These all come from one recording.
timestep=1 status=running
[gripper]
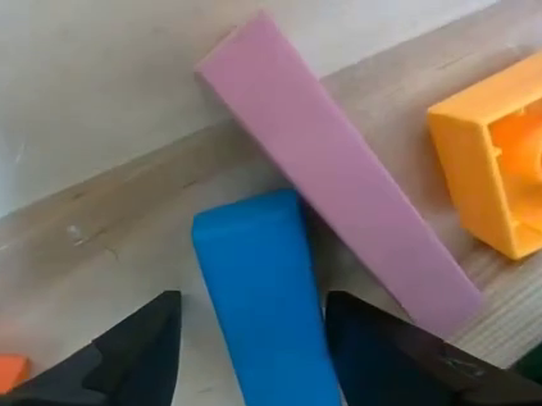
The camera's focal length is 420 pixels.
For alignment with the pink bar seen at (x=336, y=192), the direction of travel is right.
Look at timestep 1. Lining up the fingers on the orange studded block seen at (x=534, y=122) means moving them five centimetres to the right and five centimetres up.
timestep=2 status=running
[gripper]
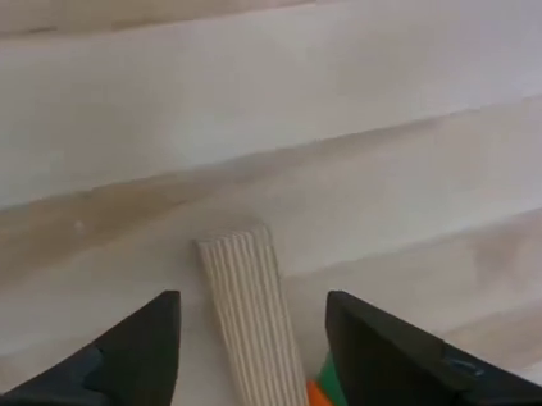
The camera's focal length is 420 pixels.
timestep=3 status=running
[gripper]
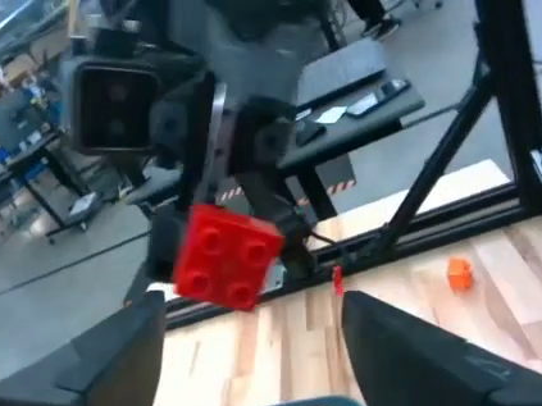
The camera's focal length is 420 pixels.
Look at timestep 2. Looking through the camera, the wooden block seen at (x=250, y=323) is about fourteen centimetres away.
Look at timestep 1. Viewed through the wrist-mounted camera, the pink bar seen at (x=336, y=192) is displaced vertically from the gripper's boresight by three centimetres up.
